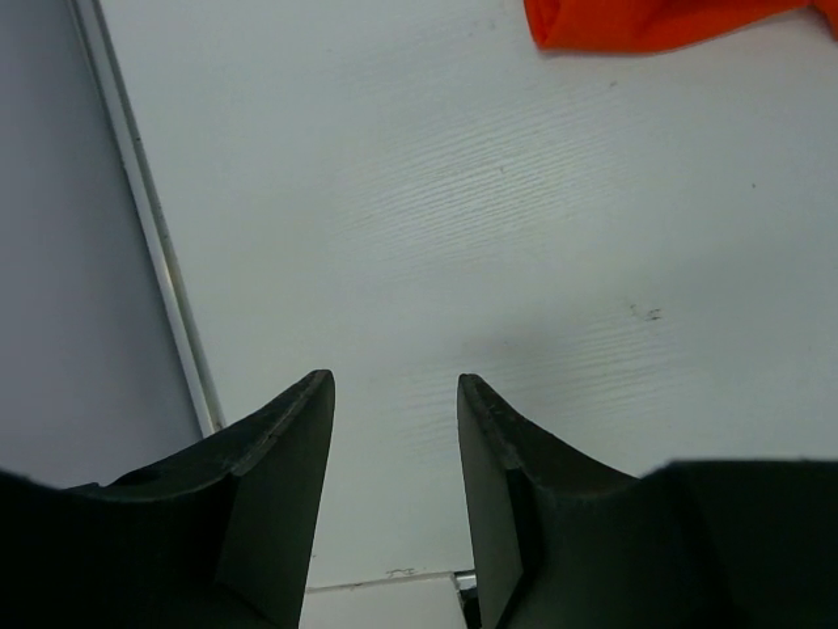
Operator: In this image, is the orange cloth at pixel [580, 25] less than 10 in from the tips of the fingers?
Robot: Yes.
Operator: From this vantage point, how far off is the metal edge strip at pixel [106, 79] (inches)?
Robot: The depth is 13.5 in.
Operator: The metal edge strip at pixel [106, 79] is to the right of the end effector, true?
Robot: No.
